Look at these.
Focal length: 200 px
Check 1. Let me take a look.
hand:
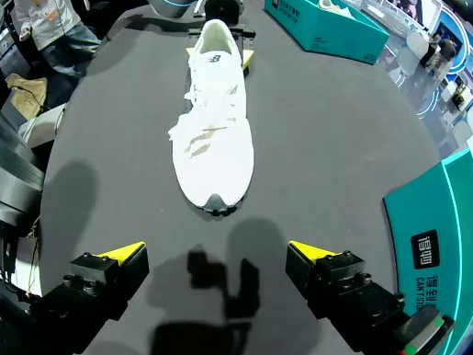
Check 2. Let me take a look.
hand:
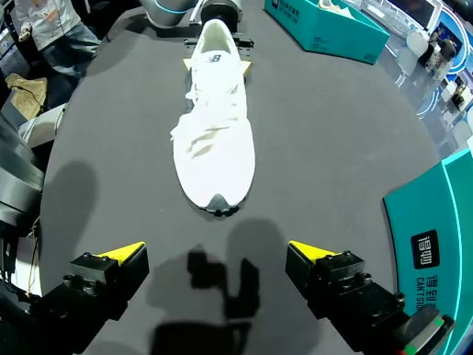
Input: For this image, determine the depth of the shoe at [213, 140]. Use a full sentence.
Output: The camera sees the shoe at [213, 140] at a depth of 209 mm.
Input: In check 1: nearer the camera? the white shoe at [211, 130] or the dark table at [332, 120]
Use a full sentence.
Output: Of the white shoe at [211, 130] and the dark table at [332, 120], nearest the camera position is the white shoe.
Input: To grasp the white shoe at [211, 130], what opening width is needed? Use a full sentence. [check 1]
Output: To grasp the white shoe at [211, 130], the gripper must open about 86 mm.
